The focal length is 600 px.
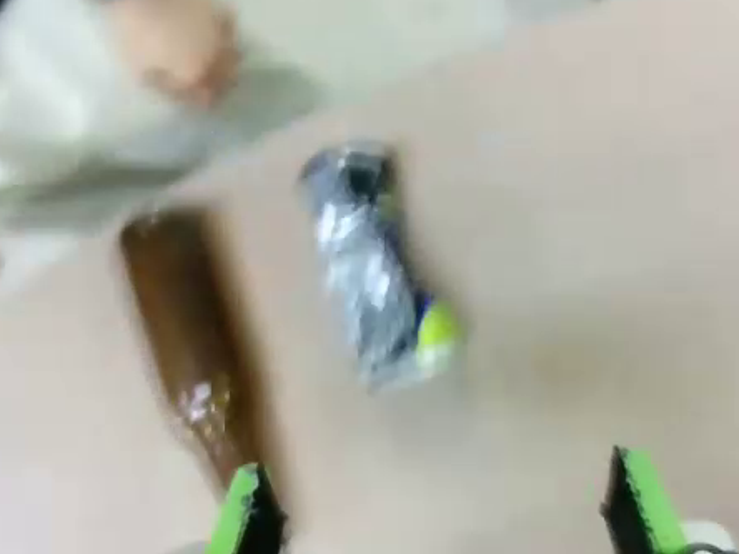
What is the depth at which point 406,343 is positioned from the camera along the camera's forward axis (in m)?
0.272

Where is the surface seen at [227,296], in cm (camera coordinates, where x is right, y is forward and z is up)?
(-8.3, 35.1, -1.1)

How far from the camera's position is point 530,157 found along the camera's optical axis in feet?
0.996

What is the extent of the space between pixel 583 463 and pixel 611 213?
0.130 metres

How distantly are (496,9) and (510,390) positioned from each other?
96.1 cm

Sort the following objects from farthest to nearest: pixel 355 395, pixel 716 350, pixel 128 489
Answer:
pixel 128 489 → pixel 355 395 → pixel 716 350

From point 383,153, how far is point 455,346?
0.362 ft

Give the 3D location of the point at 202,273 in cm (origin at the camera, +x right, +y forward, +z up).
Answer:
(-9.4, 33.4, 0.3)

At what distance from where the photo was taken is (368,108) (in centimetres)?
33.1

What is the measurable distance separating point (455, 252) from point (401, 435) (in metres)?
0.102

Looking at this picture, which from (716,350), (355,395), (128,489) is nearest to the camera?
(716,350)

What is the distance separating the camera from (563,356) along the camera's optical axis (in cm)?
29.6

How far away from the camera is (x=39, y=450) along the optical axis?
39.7 centimetres

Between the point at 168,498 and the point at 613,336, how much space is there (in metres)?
0.286

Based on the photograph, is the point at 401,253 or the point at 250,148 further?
the point at 250,148

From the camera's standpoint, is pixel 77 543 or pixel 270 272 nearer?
pixel 270 272

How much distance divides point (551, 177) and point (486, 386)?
0.114 m

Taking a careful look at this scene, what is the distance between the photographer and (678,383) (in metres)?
0.278

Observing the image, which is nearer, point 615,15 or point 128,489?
point 615,15

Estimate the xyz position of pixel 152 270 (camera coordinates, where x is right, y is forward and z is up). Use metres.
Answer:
(-0.117, 0.314, 0.005)

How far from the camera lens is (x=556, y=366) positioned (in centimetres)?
29.6

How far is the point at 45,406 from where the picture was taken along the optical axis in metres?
0.394

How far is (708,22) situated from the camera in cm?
27.6
